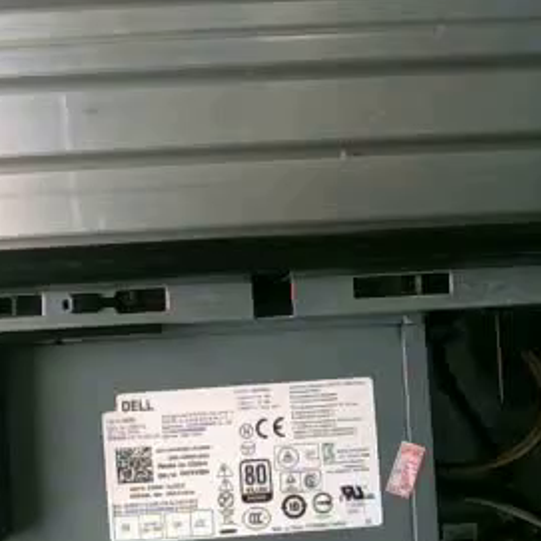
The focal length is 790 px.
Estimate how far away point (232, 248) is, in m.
0.214
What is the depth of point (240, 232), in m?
0.384
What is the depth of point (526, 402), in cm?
38.1
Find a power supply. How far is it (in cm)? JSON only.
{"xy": [212, 466], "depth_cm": 22.4}
